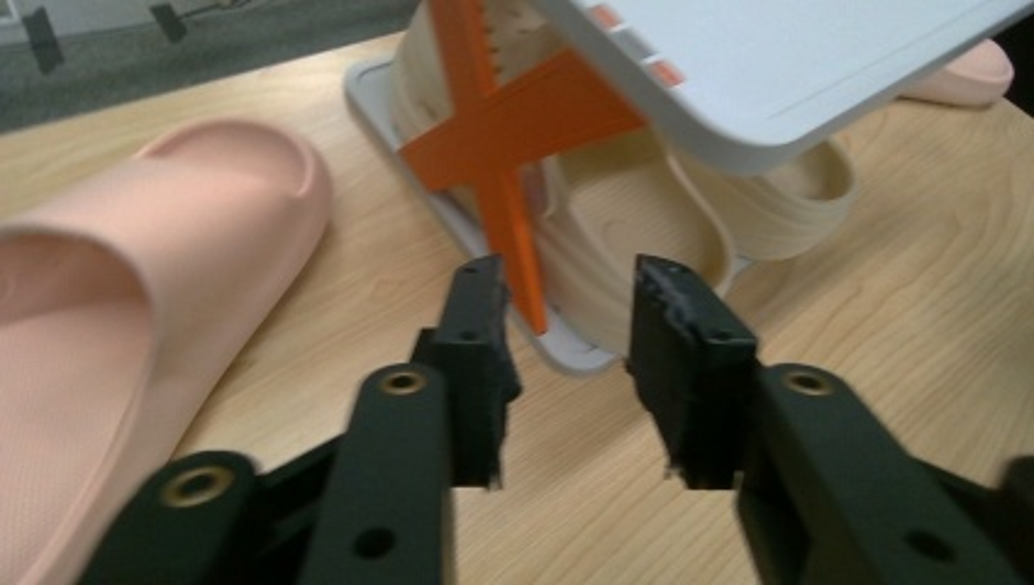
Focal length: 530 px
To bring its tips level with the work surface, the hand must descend 163 mm.
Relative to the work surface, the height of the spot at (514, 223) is 65 mm.
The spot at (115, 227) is 82 mm above the work surface.
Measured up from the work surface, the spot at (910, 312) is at 0 mm.
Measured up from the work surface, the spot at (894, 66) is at 170 mm.
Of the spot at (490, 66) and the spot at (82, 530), the spot at (82, 530) is lower.
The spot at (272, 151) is 33 mm above the work surface.
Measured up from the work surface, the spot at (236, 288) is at 39 mm.
